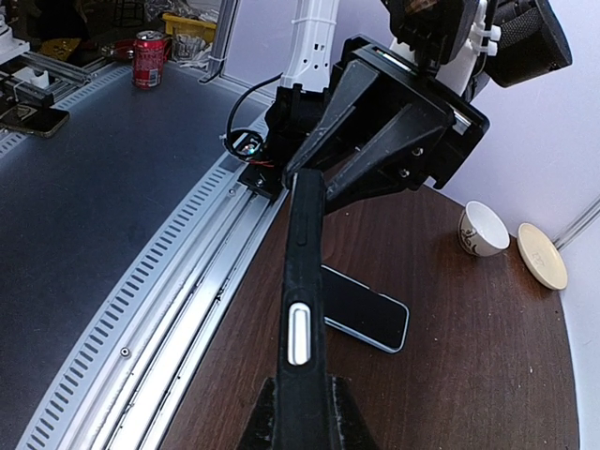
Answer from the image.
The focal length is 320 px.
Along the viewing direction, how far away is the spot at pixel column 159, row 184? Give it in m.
The camera is 0.432 m from the spot at pixel column 159, row 184.
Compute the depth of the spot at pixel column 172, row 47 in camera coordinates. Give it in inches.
About 26.9 in from the camera.
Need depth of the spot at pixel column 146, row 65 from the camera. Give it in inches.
The camera is 20.5 in from the spot at pixel column 146, row 65.
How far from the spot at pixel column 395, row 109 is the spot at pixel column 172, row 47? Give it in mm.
They're about 753 mm apart.
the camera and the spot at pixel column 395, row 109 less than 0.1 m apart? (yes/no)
No.
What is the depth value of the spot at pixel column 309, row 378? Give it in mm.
It's 66 mm away.
